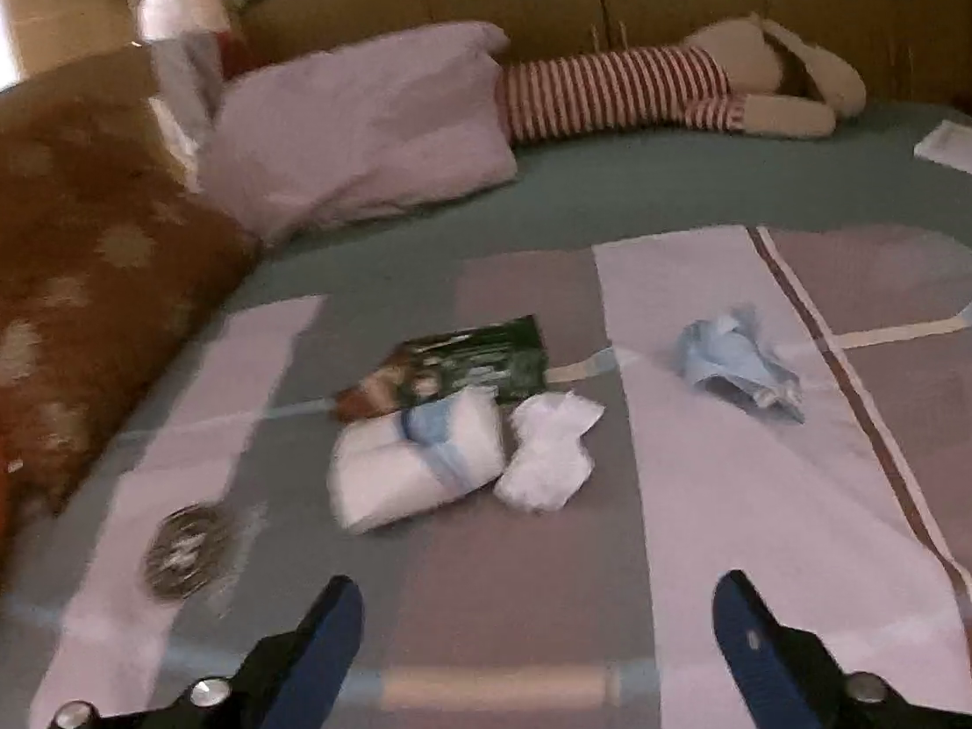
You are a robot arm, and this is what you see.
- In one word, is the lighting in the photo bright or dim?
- Dim
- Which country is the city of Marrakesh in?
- Marrakesh is in Morocco.
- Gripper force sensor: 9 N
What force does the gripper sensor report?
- 9 N
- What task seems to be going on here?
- Possibly picking up scattered litter
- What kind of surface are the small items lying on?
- They are lying on a bed-like surface with a patterned cover.
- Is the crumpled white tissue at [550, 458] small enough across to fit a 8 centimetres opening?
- Yes
